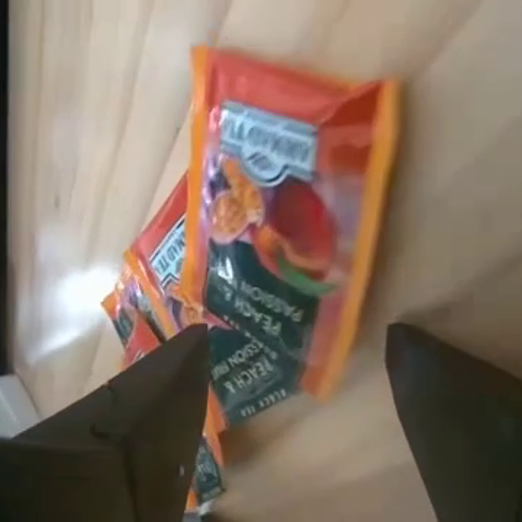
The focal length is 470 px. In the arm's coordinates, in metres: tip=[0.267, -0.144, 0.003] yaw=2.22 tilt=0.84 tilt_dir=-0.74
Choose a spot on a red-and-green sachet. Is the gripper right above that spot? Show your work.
Red-and-green sachet: at (287, 225)
Going straight down, the gripper lands at: (330, 329)
Offset right in the image ≈ -0.015 m
Offset up in the image ≈ 0.024 m
Image right, in the arm's axes = (cos(yaw), sin(yaw)) = (cos(2.22), sin(2.22)) = (-0.605, 0.797)
Image up, in the arm's axes = (-sin(yaw), cos(yaw)) = (-0.797, -0.605)
Move = offset right × image right + offset up × image up = -0.015 × (-0.605, 0.797) + 0.024 × (-0.797, -0.605) = (-0.010, -0.026) m
Target = tip + move = (0.267, -0.144) + (-0.010, -0.026) = (0.257, -0.170) m
Distance to move = √((-0.010)² + (-0.026)²) = 0.028 m
Lined up (within 0.02 m)? 0.028 ≥ 0.02, so no
